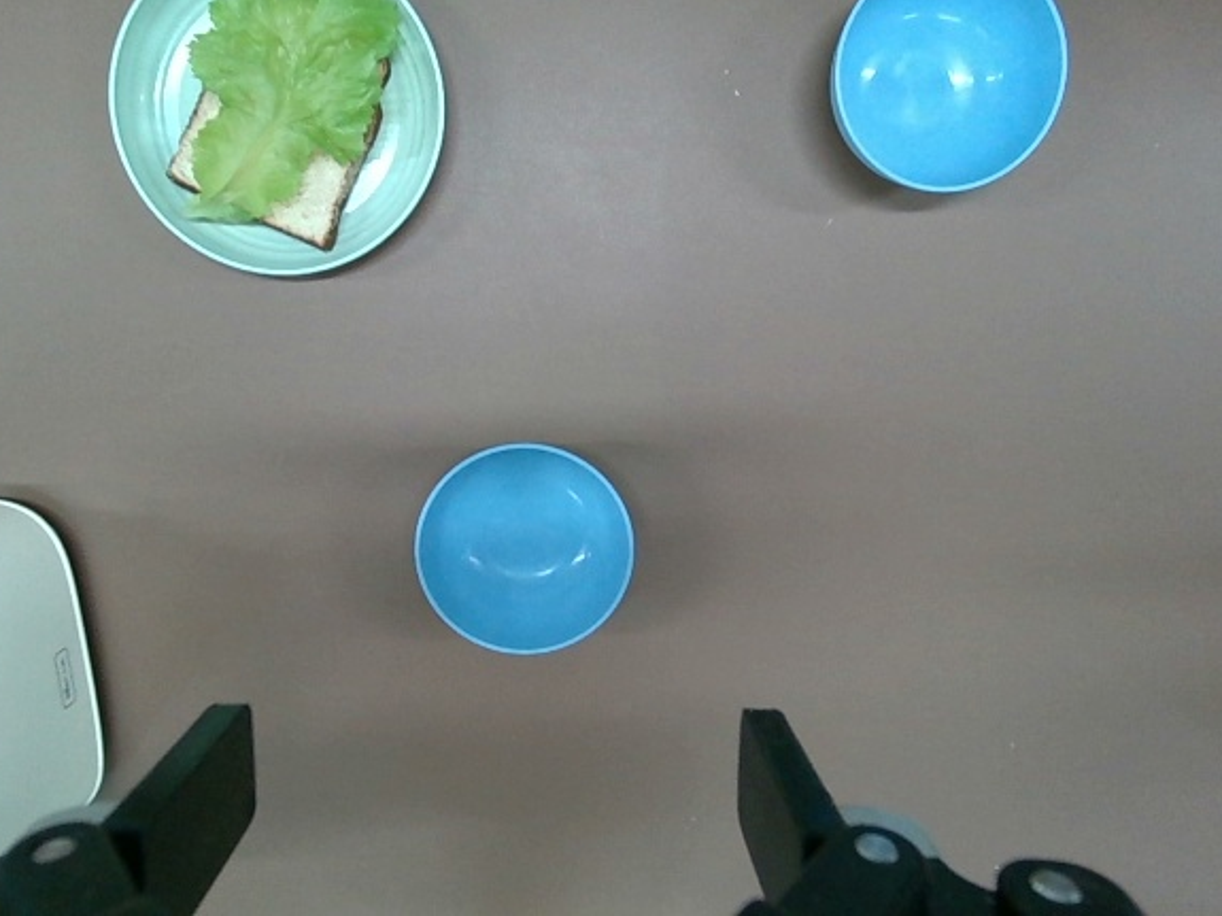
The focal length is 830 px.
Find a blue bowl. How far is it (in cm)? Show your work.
Position in the image: (951, 56)
Endpoints: (843, 28), (1056, 108)
Span in pixels = sqrt((1056 - 843)^2 + (108 - 28)^2) = 228 px
True span: about 13.1 cm
Depth = focal length * true span / span in pixels = 830 * 13.1 / 228 = 47.7 cm
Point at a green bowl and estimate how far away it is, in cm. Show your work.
Position in the image: (151, 86)
Endpoints: (133, 7), (419, 198)
Span in pixels = sqrt((419 - 133)^2 + (198 - 7)^2) = 344 px
True span: about 20.1 cm
Depth = focal length * true span / span in pixels = 830 * 20.1 / 344 = 48.5 cm
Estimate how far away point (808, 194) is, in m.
0.53
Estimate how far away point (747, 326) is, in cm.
53.8
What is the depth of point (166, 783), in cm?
12.0
